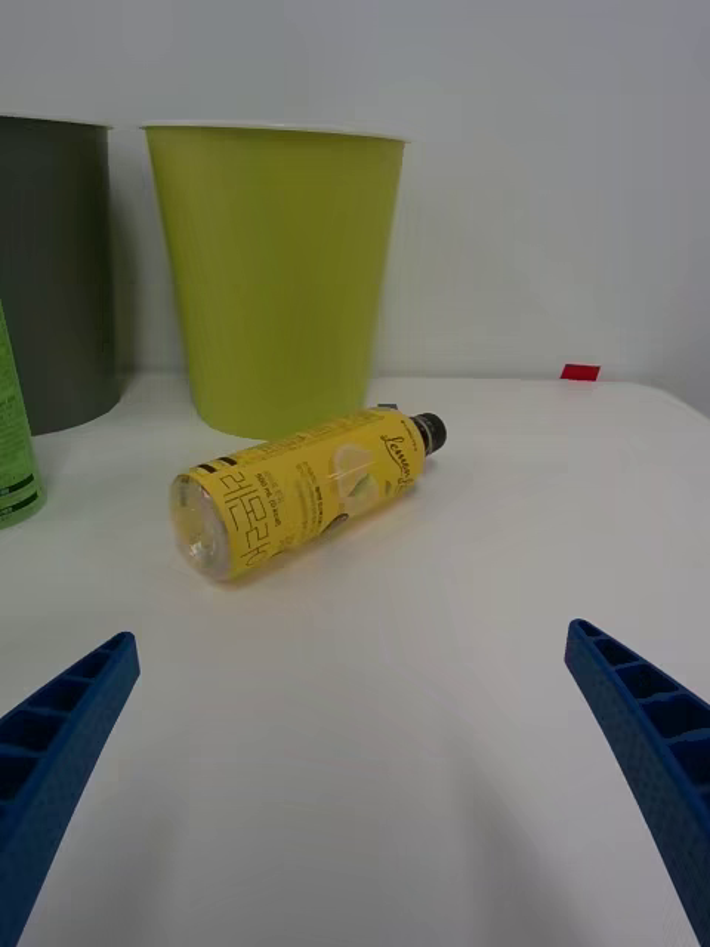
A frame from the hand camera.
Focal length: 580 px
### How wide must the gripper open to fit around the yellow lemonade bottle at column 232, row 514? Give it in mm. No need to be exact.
Approx. 58 mm

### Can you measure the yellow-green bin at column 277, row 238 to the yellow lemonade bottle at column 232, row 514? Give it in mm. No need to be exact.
Approx. 212 mm

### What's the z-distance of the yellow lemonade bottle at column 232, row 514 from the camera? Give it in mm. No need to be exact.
Approx. 291 mm

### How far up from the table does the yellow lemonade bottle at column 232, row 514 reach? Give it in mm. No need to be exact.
Approx. 64 mm

